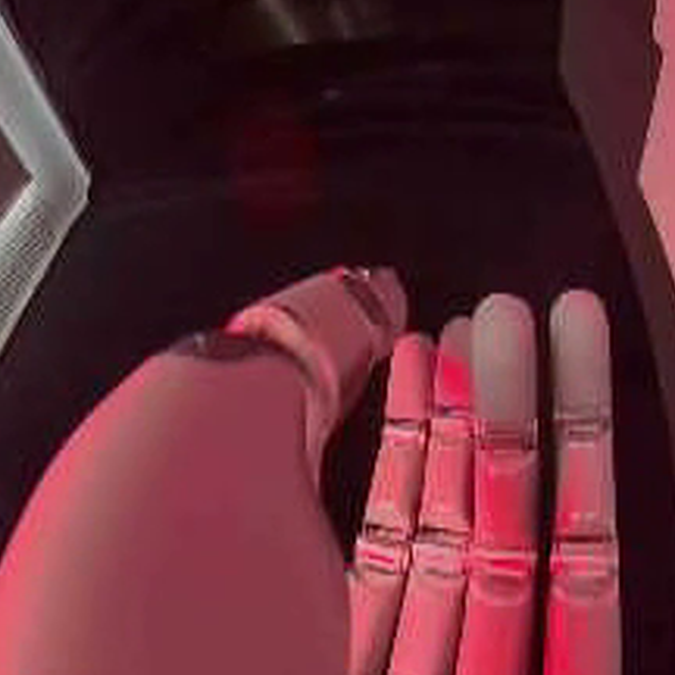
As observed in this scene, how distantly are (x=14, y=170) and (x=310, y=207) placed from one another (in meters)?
1.18

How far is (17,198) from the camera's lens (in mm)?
1296

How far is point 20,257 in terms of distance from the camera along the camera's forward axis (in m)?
1.27

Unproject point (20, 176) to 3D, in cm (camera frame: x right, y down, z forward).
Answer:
(-117.0, -55.3, 130.1)

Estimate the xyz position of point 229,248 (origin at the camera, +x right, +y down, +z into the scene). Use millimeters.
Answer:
(-274, -190, 1065)

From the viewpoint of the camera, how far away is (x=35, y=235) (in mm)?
1329

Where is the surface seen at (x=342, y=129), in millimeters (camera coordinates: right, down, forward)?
(19, -488, 1199)

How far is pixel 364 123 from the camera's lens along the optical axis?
3.883 feet

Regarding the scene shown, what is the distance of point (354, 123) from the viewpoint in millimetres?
1193

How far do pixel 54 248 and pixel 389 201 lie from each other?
125.9 centimetres

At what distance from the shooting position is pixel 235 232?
1.09 m

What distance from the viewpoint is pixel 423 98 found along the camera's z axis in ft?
3.67

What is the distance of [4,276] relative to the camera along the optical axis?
121.0cm

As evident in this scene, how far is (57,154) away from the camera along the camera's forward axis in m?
1.43

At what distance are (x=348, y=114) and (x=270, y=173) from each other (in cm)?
26.4
